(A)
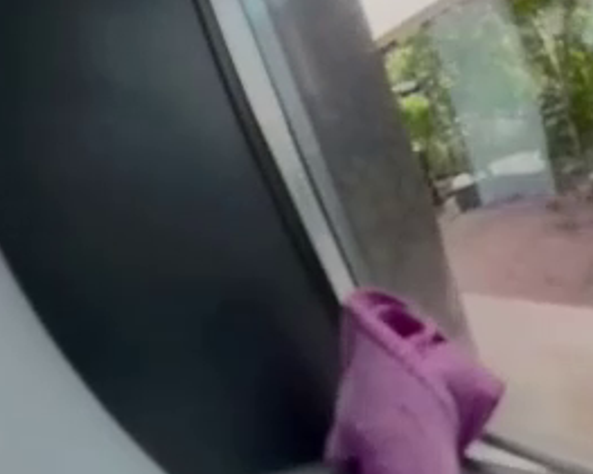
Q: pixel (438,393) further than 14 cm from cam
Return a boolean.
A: false
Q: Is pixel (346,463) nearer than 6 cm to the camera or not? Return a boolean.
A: false
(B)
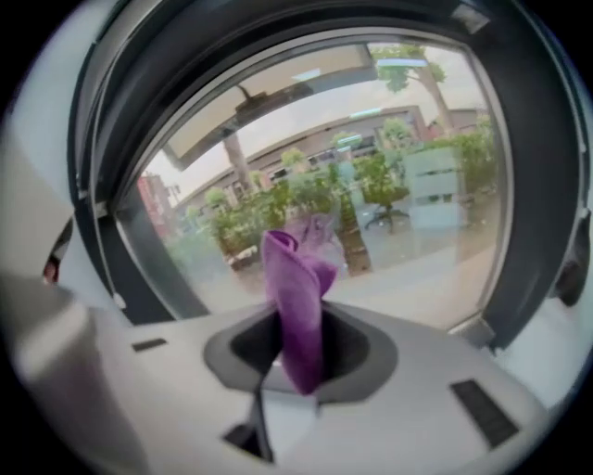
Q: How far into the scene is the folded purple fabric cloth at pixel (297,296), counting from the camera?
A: 8.3 cm
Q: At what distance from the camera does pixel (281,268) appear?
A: 9.1 cm
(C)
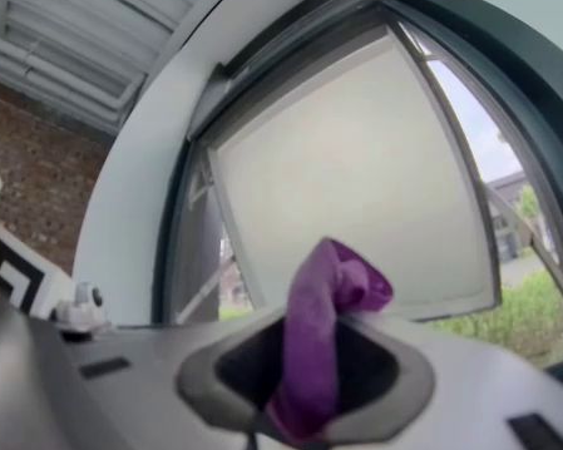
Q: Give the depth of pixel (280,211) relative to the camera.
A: 59.4 cm
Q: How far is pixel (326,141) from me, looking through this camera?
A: 47.0 cm
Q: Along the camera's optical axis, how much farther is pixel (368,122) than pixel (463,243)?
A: 9.7 cm
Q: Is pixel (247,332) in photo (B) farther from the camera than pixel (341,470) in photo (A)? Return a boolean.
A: false
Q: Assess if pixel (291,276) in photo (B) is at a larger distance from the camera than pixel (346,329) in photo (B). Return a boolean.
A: true
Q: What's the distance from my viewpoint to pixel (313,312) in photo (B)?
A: 8.2 cm
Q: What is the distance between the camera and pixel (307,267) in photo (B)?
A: 9.0 cm
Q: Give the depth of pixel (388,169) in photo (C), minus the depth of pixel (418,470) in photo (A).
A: 31.8 cm
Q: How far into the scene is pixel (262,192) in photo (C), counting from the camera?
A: 62.9 cm
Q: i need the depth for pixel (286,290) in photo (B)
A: 8.6 cm
